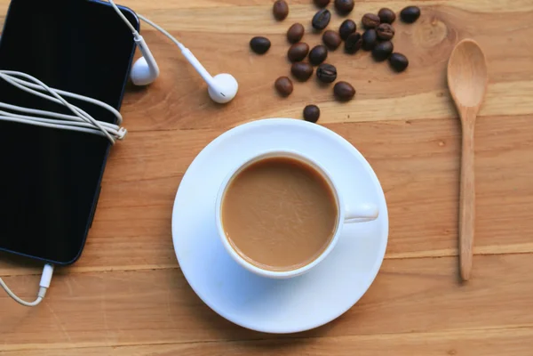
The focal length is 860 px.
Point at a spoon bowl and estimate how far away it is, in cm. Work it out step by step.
Position in the image: (467, 74)
Edge pixels: (466, 39), (468, 107)
Size in the image = √((468 - 466)² + (107 - 39)²) = 68 px
Physical size ≈ 4.3 cm
Distance = focal length · physical size / size in the image = 860 · 4.3 / 68 = 54.4 cm
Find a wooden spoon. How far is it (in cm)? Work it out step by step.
Position in the image: (467, 109)
Edge pixels: (467, 39), (467, 279)
Size in the image = 279 - 39 = 240 px
Physical size ≈ 15.1 cm
Distance = focal length · physical size / size in the image = 860 · 15.1 / 240 = 54.1 cm
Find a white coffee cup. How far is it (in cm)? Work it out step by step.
Position in the image: (341, 219)
Edge pixels: (217, 217), (378, 212)
Size in the image = √((378 - 217)² + (217 - 212)²) = 161 px
Physical size ≈ 9.0 cm
Distance = focal length · physical size / size in the image = 860 · 9.0 / 161 = 48.1 cm
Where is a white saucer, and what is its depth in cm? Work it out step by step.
Position in the image: (277, 293)
Edge pixels: (192, 163), (359, 298)
Size in the image = √((359 - 192)² + (298 - 163)²) = 215 px
Physical size ≈ 12.5 cm
Distance = focal length · physical size / size in the image = 860 · 12.5 / 215 = 50.0 cm
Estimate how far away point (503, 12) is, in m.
0.55
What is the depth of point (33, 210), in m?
0.52
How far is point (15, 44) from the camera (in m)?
0.53
